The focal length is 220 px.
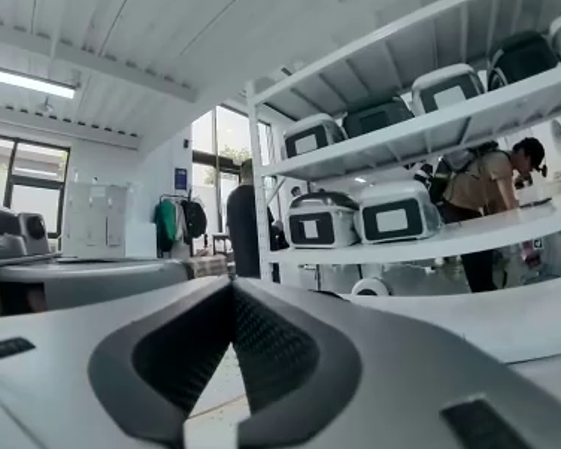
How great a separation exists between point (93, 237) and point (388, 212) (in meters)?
3.237

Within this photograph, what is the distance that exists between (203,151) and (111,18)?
132.78 inches

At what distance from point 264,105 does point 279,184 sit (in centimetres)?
45.4

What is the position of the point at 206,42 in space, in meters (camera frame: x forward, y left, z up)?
(1.497, 0.610, 1.609)

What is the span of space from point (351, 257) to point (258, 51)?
6.266 feet

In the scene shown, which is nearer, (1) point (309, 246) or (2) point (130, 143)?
(1) point (309, 246)

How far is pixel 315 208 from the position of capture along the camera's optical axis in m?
1.013

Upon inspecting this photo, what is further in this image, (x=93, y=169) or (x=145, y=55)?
(x=93, y=169)

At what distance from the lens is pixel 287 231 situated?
43.83 inches

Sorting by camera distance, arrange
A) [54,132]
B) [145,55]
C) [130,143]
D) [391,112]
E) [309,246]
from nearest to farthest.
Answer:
[391,112], [309,246], [145,55], [54,132], [130,143]

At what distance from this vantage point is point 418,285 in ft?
8.682

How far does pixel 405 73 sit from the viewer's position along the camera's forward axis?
3.267ft

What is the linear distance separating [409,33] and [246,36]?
1.488 m

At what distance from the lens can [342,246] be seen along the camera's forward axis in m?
0.968

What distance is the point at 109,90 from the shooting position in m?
1.780

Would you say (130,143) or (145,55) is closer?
(145,55)

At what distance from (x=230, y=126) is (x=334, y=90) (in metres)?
4.393

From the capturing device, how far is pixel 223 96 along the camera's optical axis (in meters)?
1.998

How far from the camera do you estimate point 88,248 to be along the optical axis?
2.344 m

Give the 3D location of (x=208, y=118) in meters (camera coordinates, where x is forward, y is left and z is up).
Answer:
(4.411, 1.573, 2.325)

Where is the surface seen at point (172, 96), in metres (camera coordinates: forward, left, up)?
(1.947, 1.142, 1.352)

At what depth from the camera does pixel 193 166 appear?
409.1 cm

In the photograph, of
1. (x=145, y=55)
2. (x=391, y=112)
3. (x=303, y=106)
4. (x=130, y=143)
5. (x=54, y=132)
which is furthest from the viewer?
(x=130, y=143)
